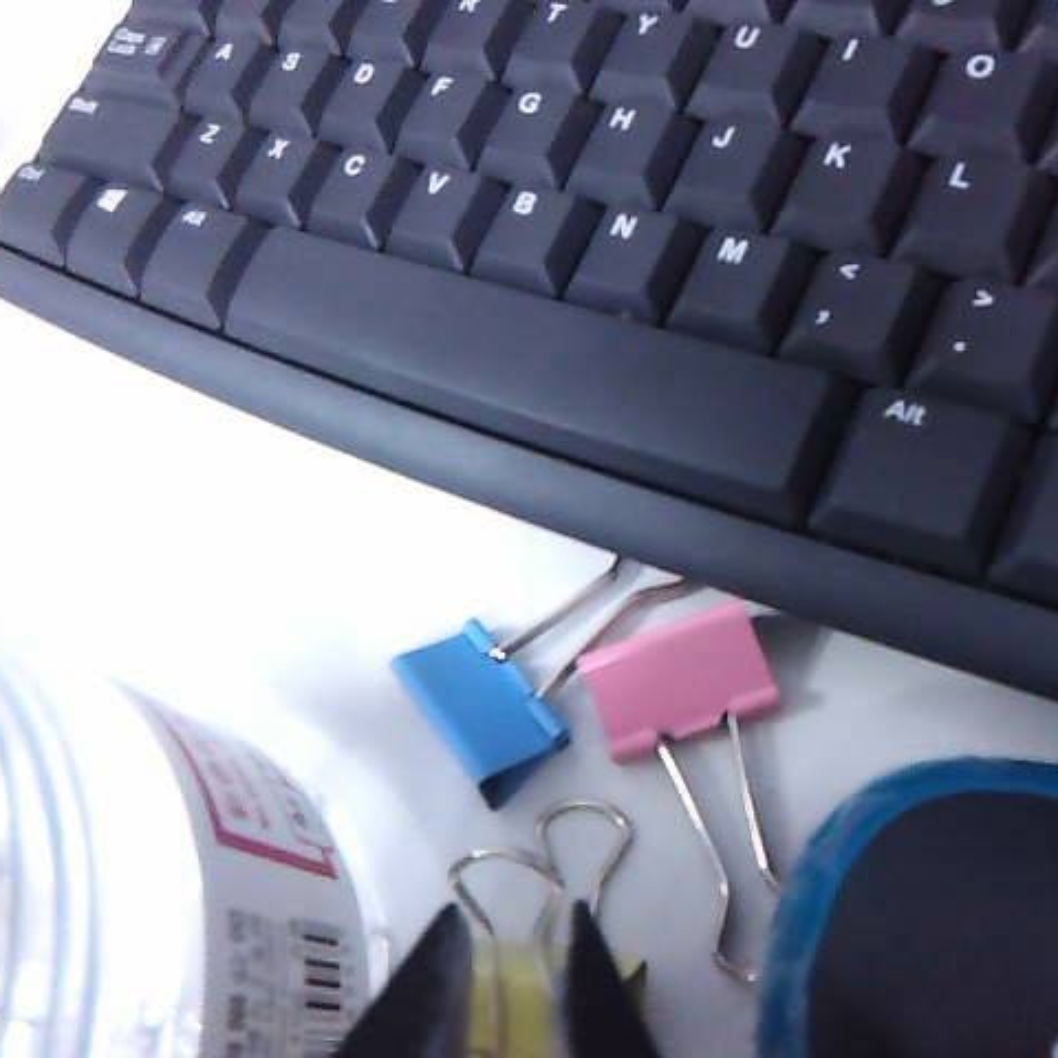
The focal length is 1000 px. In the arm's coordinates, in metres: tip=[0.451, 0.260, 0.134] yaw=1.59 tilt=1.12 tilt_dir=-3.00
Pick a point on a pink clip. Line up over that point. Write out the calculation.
Pink clip: at (671, 682)
Where the gripper would land: (632, 984)
Offset right in the picture ≈ 0.008 m
Offset up in the picture ≈ 0.038 m
Picture right, in the arm's axes = (cos(yaw), sin(yaw)) = (cos(1.59), sin(1.59)) = (-0.019, 1.000)
Picture up, in the arm's axes = (-sin(yaw), cos(yaw)) = (-1.000, -0.019)
Move = offset right × picture right + offset up × picture up = 0.008 × (-0.019, 1.000) + 0.038 × (-1.000, -0.019) = (-0.038, 0.007) m
Target = tip + move = (0.451, 0.260) + (-0.038, 0.007) = (0.413, 0.267) m
Length of the move = √((-0.038)² + 0.007²) = 0.039 m
Lined up to begin with (within 0.02 m)? 0.039 ≥ 0.02, so no
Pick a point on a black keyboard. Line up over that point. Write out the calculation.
Black keyboard: at (884, 318)
Where the gripper would land: (632, 984)
Offset right in the picture ≈ 0.043 m
Offset up in the picture ≈ 0.081 m
Picture right, in the arm's axes = (cos(yaw), sin(yaw)) = (cos(1.59), sin(1.59)) = (-0.019, 1.000)
Picture up, in the arm's axes = (-sin(yaw), cos(yaw)) = (-1.000, -0.019)
Move = offset right × picture right + offset up × picture up = 0.043 × (-0.019, 1.000) + 0.081 × (-1.000, -0.019) = (-0.082, 0.041) m
Target = tip + move = (0.451, 0.260) + (-0.082, 0.041) = (0.369, 0.301) m
Length of the move = √((-0.082)² + 0.041²) = 0.092 m
Lined up to begin with (within 0.02 m)? 0.092 ≥ 0.02, so no
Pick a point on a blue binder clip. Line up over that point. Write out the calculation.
Blue binder clip: at (499, 721)
Where the gripper would land: (632, 984)
Offset right in the picture ≈ -0.018 m
Offset up in the picture ≈ 0.034 m
Picture right, in the arm's axes = (cos(yaw), sin(yaw)) = (cos(1.59), sin(1.59)) = (-0.019, 1.000)
Picture up, in the arm's axes = (-sin(yaw), cos(yaw)) = (-1.000, -0.019)
Move = offset right × picture right + offset up × picture up = -0.018 × (-0.019, 1.000) + 0.034 × (-1.000, -0.019) = (-0.034, -0.019) m
Target = tip + move = (0.451, 0.260) + (-0.034, -0.019) = (0.417, 0.241) m
Length of the move = √((-0.034)² + (-0.019)²) = 0.039 m
Lined up to begin with (within 0.02 m)? 0.039 ≥ 0.02, so no
